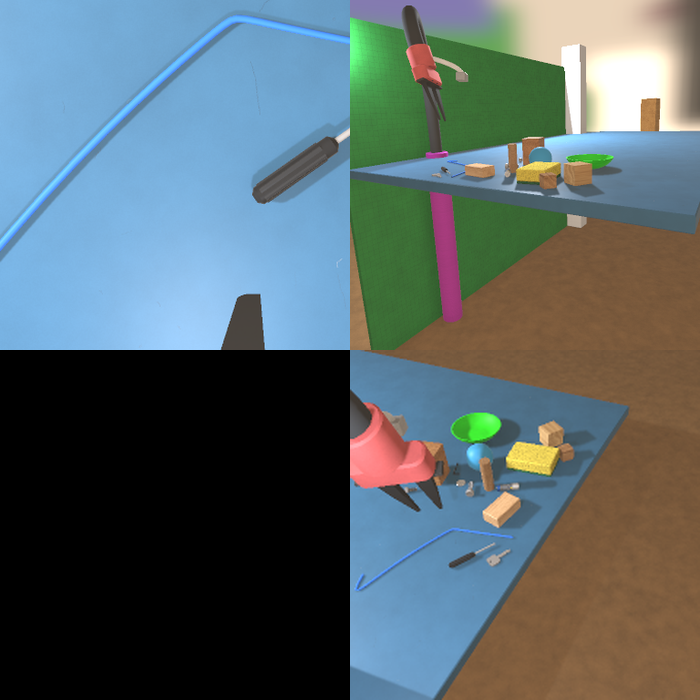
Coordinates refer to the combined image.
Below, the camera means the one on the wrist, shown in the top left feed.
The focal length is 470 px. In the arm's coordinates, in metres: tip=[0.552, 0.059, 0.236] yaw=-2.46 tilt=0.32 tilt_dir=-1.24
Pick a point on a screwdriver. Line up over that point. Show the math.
Screwdriver: pixel (309, 160)
Going straight down, the gripper lands at: (246, 173)
Gap right in the picture ≈ 0.035 m
Gap up in the picture ≈ 0.008 m
Picture right, in the arm's axes = (cos(yaw), sin(yaw)) = (cos(-2.46), sin(-2.46)) = (-0.777, -0.630)
Picture up, in the arm's axes = (-sin(yaw), cos(yaw)) = (0.630, -0.777)
Move = gap right · picture right + gap up · picture up = 0.035 · (-0.777, -0.630) + 0.008 · (0.630, -0.777) = (-0.022, -0.028) m
Target = tip + move = (0.552, 0.059) + (-0.022, -0.028) = (0.530, 0.031) m
Length of the move = √((-0.022)² + (-0.028)²) = 0.036 m
Already lined up (within 0.02 m)? 0.036 ≥ 0.02, so no
